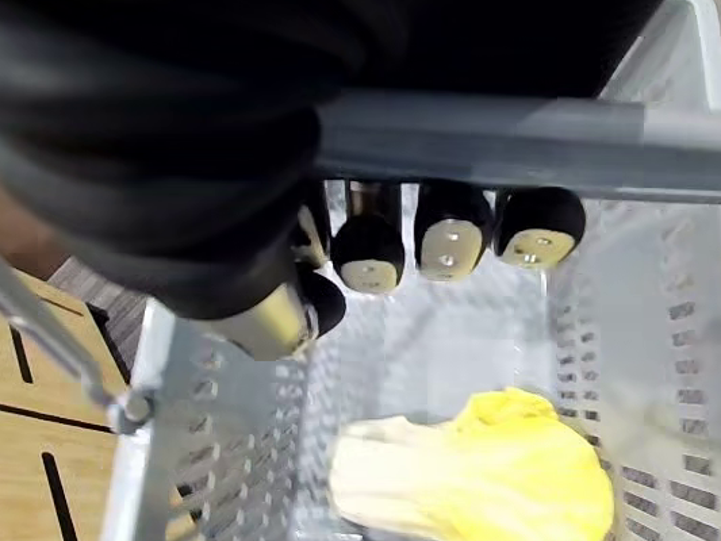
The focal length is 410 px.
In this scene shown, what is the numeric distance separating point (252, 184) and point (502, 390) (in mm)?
323

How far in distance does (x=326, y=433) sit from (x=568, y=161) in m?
0.305

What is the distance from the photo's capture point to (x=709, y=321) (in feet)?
0.579

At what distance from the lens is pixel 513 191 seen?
0.082 metres

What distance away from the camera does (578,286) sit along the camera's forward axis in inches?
11.80

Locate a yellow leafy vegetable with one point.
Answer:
(493, 484)

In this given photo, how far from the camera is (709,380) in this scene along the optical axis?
6.84 inches

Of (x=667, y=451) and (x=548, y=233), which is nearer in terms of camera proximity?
(x=548, y=233)

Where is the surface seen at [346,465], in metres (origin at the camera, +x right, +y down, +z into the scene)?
(-0.010, 0.149, 0.305)

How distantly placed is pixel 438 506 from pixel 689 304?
0.626ft

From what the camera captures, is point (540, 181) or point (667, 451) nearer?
point (540, 181)

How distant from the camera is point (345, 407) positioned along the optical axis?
0.335 metres

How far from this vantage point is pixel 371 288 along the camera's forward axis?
0.347 ft

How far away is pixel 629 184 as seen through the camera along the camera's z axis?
0.253 feet

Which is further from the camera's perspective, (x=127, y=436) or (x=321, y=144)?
(x=127, y=436)

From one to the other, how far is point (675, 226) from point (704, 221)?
0.064ft

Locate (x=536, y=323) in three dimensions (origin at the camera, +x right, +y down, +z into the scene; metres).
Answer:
(0.155, 0.047, 0.353)

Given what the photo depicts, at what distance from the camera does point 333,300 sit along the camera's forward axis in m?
0.112
